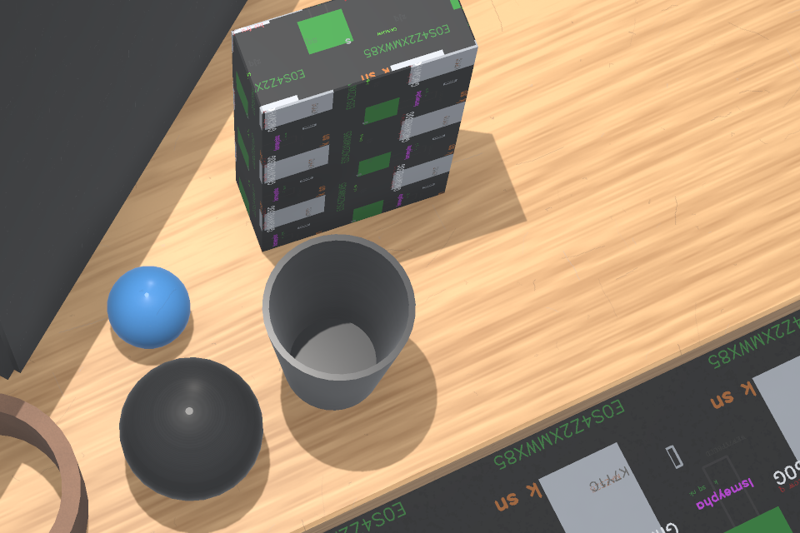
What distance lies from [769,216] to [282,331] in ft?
0.85

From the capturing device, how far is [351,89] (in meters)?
0.92

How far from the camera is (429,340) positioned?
1.07 m

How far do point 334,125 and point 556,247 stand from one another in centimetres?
18.3

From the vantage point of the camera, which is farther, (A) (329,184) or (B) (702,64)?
(B) (702,64)

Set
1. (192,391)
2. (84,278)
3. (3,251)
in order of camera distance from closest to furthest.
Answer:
(3,251)
(192,391)
(84,278)

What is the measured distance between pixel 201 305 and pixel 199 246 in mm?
30

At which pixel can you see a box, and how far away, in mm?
(347, 111), 941 mm

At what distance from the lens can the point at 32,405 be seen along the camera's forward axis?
3.282ft

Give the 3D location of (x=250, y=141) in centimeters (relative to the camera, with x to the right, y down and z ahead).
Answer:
(-6.7, -5.6, 98.0)

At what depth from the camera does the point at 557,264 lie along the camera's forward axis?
3.569 ft

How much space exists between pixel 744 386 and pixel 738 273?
2.241ft

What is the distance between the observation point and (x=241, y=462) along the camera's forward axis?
998mm

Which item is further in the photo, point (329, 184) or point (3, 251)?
point (329, 184)

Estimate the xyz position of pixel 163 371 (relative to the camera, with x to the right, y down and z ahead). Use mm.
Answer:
(-108, 48, 1001)

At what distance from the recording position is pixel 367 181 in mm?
1036

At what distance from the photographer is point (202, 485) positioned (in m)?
0.99

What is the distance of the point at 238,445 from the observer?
994 millimetres
